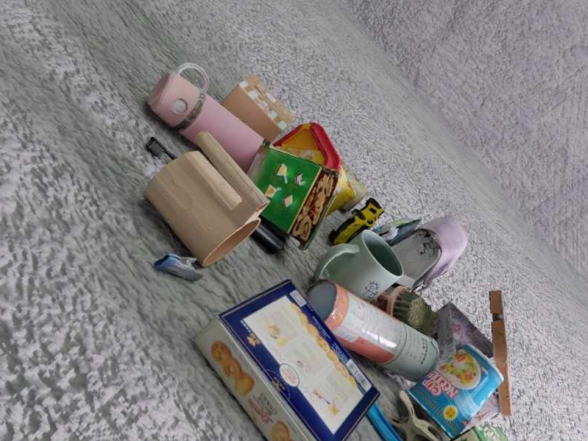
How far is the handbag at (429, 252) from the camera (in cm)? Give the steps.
Opposite edges: (396, 282), (466, 234)
Physical span across the view ≈ 14.4 cm
Apparent span = √((466 - 396)² + (282 - 234)²) = 85 px
Focal length ≈ 680 px
Distance = focal length × physical span / apparent span = 680 × 14.4 / 85 = 115.2 cm
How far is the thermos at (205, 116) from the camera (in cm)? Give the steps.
Opposite edges: (162, 76), (254, 159)
Physical span across the view ≈ 17.1 cm
Apparent span = √((254 - 162)² + (159 - 76)²) = 124 px
Distance = focal length × physical span / apparent span = 680 × 17.1 / 124 = 93.8 cm
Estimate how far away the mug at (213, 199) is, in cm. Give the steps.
Opposite edges: (169, 161), (240, 243)
Physical span across the view ≈ 11.9 cm
Apparent span = √((240 - 169)² + (243 - 161)²) = 108 px
Distance = focal length × physical span / apparent span = 680 × 11.9 / 108 = 74.9 cm
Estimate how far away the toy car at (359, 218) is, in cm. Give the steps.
Opposite edges: (331, 243), (380, 204)
Physical span across the view ≈ 10.4 cm
Apparent span = √((380 - 331)² + (243 - 204)²) = 63 px
Distance = focal length × physical span / apparent span = 680 × 10.4 / 63 = 112.3 cm
